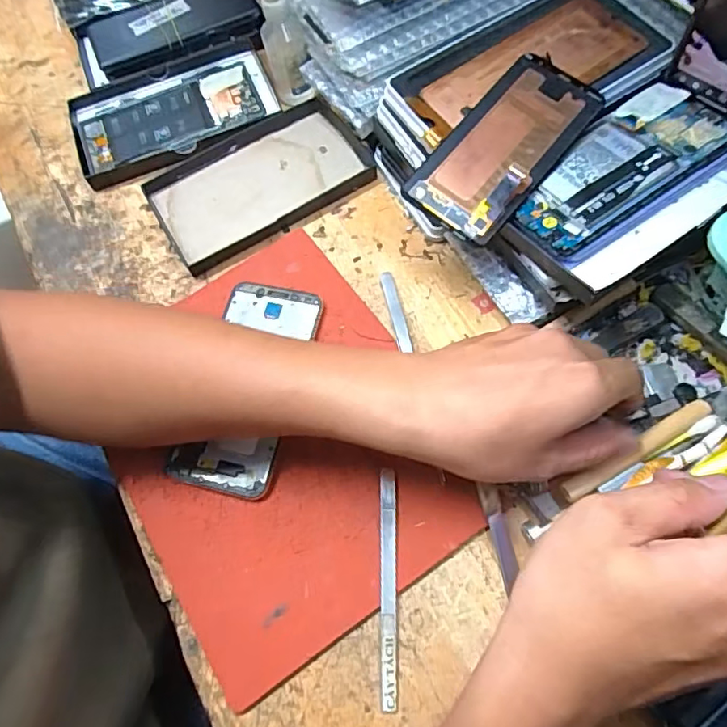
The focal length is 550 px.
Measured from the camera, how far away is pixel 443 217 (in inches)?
13.52

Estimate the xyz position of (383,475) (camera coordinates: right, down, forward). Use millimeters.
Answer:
(12, 70, 351)

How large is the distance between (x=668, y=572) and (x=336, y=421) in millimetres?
151

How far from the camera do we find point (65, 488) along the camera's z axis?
0.40m

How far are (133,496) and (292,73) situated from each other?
0.36m

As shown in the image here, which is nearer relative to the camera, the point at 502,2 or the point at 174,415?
the point at 174,415

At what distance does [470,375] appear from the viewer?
284 mm

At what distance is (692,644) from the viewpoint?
0.674 ft

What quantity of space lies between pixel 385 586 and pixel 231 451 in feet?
0.41

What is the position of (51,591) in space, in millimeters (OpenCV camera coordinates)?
(-174, 126, 306)

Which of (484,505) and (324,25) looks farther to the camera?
(324,25)

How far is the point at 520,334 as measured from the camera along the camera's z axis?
301 millimetres

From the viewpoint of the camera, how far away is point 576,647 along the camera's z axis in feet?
0.71

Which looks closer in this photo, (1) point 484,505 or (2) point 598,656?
(2) point 598,656

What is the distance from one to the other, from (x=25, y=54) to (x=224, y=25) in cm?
20.6

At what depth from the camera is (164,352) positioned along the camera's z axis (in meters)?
0.29

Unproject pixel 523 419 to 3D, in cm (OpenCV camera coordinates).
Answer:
(7.8, 2.7, 27.4)

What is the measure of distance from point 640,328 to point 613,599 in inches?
8.09

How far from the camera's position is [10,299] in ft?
0.96

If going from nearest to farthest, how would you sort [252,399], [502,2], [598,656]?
[598,656] → [252,399] → [502,2]

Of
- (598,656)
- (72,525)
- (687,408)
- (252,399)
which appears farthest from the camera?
(72,525)

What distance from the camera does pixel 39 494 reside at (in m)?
0.38

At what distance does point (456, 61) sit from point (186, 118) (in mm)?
236
